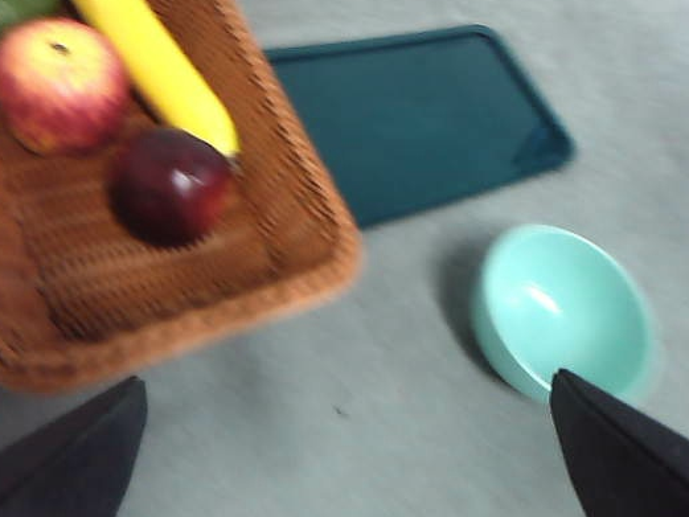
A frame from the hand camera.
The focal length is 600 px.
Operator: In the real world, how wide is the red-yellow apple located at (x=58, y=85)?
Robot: 6.7 cm
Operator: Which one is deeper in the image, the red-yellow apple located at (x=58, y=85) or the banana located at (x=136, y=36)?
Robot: the banana
